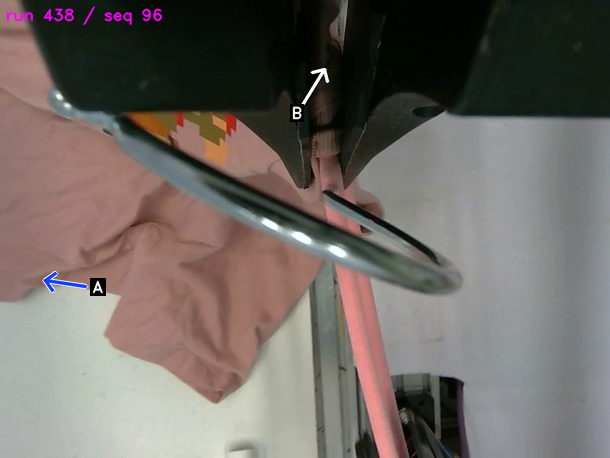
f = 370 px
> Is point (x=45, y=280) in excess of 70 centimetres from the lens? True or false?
false
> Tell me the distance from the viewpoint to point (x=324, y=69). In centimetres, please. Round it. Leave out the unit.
10
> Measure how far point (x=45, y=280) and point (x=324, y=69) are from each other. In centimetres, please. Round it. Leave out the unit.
40
